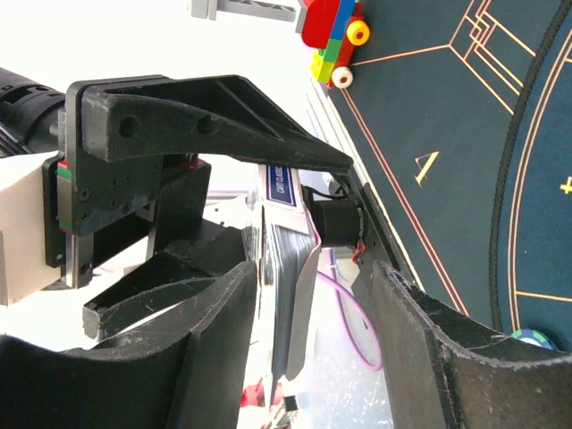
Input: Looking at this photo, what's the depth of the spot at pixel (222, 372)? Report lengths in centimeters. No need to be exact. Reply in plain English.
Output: The spot at pixel (222, 372) sits about 10 cm away.
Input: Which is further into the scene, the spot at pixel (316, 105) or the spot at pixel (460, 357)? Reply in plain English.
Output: The spot at pixel (316, 105) is farther.
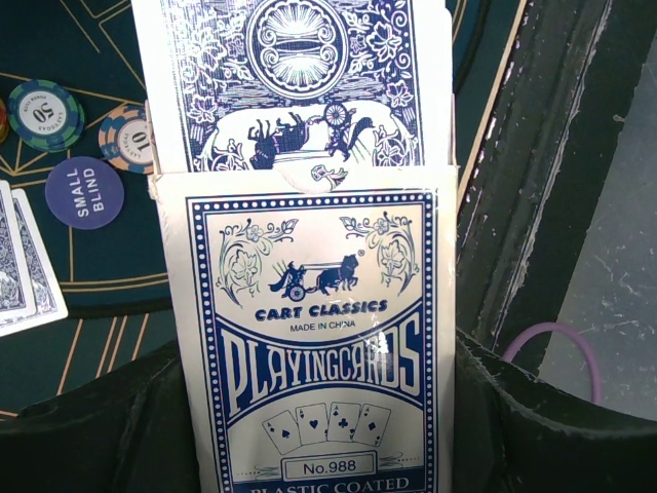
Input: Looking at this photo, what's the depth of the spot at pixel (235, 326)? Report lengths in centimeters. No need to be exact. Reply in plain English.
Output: The spot at pixel (235, 326) sits about 10 cm away.
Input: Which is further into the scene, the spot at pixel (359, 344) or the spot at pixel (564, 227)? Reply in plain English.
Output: The spot at pixel (564, 227) is farther.
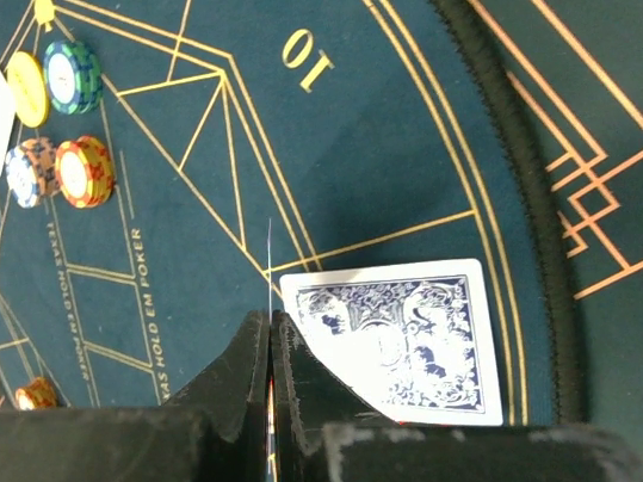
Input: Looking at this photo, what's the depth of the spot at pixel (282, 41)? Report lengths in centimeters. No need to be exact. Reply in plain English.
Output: The spot at pixel (282, 41) sits about 21 cm away.
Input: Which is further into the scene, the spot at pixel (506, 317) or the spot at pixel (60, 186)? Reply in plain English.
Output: The spot at pixel (60, 186) is farther.
